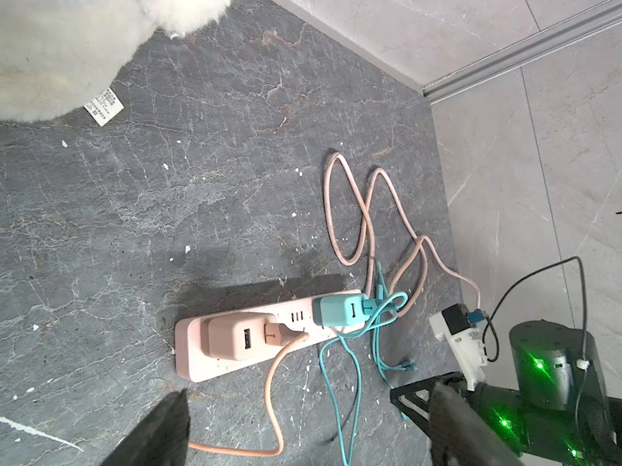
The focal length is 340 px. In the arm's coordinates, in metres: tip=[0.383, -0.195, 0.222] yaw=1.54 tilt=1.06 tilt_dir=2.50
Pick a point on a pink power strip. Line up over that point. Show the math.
Pink power strip: at (197, 367)
Going straight down, the gripper lands at: (93, 373)
Offset right in the image ≈ 0.062 m
Offset up in the image ≈ 0.002 m
Image right, in the arm's axes = (cos(yaw), sin(yaw)) = (cos(1.54), sin(1.54)) = (0.031, 1.000)
Image up, in the arm's axes = (-sin(yaw), cos(yaw)) = (-1.000, 0.031)
Move = offset right × image right + offset up × image up = 0.062 × (0.031, 1.000) + 0.002 × (-1.000, 0.031) = (0.000, 0.062) m
Goal = tip + move = (0.383, -0.195) + (0.000, 0.062) = (0.383, -0.133) m
Length of the move = √(0.000² + 0.062²) = 0.062 m
Lined up already (within 0.02 m)? 0.062 ≥ 0.02, so no
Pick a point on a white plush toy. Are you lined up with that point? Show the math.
White plush toy: at (59, 30)
Going straight down, the gripper lands at: (93, 373)
Offset right in the image ≈ -0.069 m
Offset up in the image ≈ 0.152 m
Image right, in the arm's axes = (cos(yaw), sin(yaw)) = (cos(1.54), sin(1.54)) = (0.031, 1.000)
Image up, in the arm's axes = (-sin(yaw), cos(yaw)) = (-1.000, 0.031)
Move = offset right × image right + offset up × image up = -0.069 × (0.031, 1.000) + 0.152 × (-1.000, 0.031) = (-0.154, -0.064) m
Goal = tip + move = (0.383, -0.195) + (-0.154, -0.064) = (0.229, -0.259) m
Length of the move = √((-0.154)² + (-0.064)²) = 0.167 m
Lined up (within 0.02 m)? 0.167 ≥ 0.02, so no
